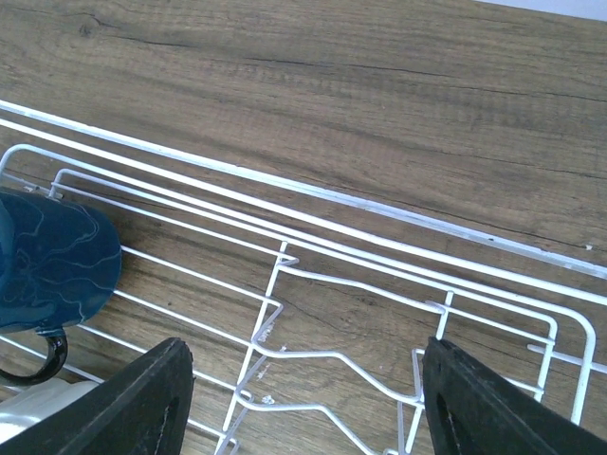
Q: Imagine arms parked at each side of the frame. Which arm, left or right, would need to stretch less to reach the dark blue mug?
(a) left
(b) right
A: (a)
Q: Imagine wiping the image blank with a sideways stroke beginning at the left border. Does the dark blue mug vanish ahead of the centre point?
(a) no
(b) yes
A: (b)
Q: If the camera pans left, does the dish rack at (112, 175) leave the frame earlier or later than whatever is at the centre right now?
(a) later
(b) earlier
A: (a)
